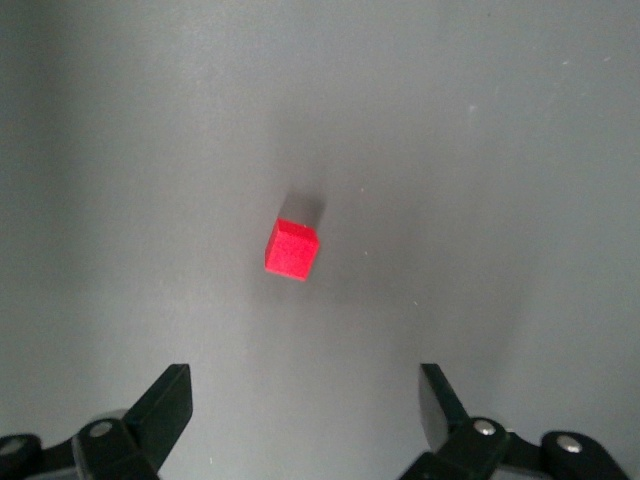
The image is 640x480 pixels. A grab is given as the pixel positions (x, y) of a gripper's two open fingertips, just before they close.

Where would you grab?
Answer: [[258, 234], [320, 252]]

